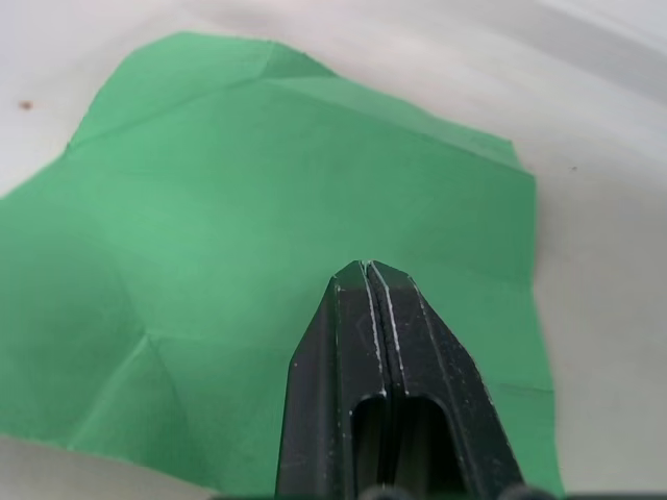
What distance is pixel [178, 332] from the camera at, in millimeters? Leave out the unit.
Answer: 92
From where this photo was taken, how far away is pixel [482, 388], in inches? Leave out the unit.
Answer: 2.3
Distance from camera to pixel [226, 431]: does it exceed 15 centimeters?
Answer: no
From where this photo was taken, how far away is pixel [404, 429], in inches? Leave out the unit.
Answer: 2.4
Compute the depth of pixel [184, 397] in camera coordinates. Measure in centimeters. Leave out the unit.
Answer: 8.5
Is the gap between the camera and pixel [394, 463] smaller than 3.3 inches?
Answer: yes
